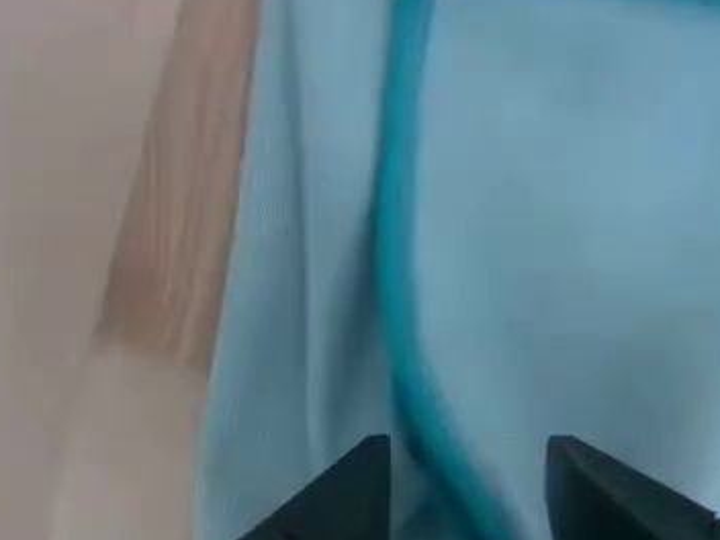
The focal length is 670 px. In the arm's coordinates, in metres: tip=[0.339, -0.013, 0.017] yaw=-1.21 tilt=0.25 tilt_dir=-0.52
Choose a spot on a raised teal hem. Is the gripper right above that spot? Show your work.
Raised teal hem: at (434, 434)
Spot straight below the gripper: (447, 433)
Gap right in the image ≈ -0.002 m
Gap up in the image ≈ 0.000 m
Image right, in the arm's axes = (cos(yaw), sin(yaw)) = (cos(-1.21), sin(-1.21)) = (0.353, -0.936)
Image up, in the arm's axes = (-sin(yaw), cos(yaw)) = (0.936, 0.353)
Move = gap right × image right + gap up × image up = -0.002 × (0.353, -0.936) + 0.000 × (0.936, 0.353) = (-0.001, 0.002) m
Target = tip + move = (0.339, -0.013) + (-0.001, 0.002) = (0.338, -0.011) m
Distance to move = √((-0.001)² + 0.002²) = 0.002 m
Lined up (within 0.02 m)? 0.002 < 0.02, so yes
